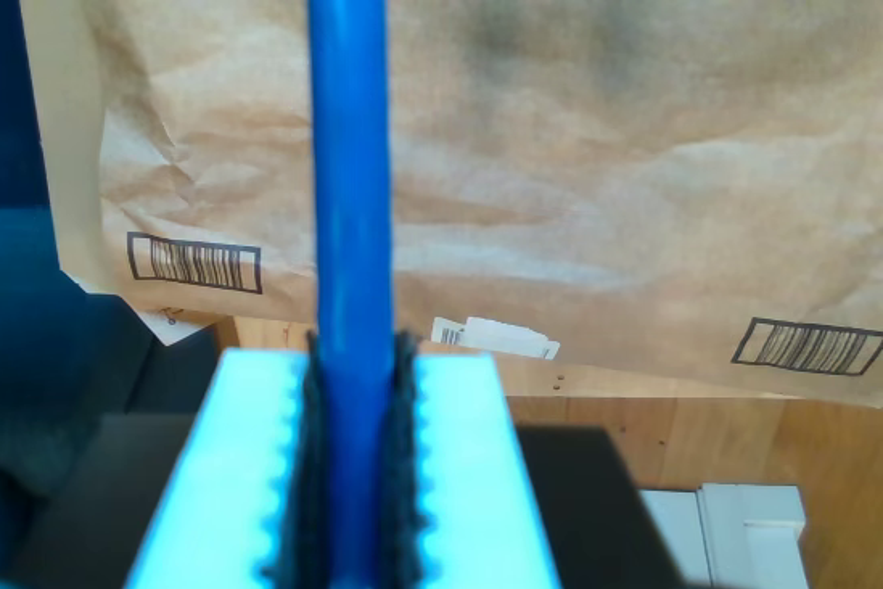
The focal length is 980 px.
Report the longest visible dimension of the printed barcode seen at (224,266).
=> Roughly 7.3 cm at its longest.
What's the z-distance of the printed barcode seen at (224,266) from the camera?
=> 56.2 cm or so.
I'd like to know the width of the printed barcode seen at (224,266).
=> I'd estimate 2.5 cm.
